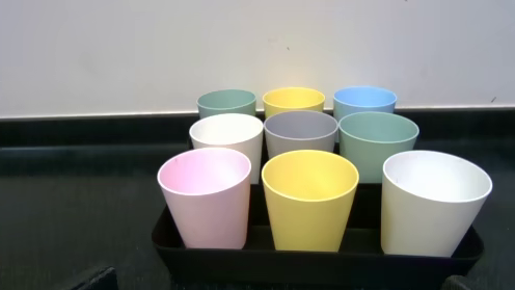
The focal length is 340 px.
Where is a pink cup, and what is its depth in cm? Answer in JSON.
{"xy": [204, 176], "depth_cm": 29.9}
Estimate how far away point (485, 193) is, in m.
0.229
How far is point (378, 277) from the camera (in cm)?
26.7
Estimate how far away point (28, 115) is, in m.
0.512
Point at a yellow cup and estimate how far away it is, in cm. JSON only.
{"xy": [310, 177], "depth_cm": 30.2}
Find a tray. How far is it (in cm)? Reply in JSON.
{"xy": [358, 266], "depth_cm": 26.1}
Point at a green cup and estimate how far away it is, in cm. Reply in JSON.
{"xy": [227, 97], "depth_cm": 44.5}
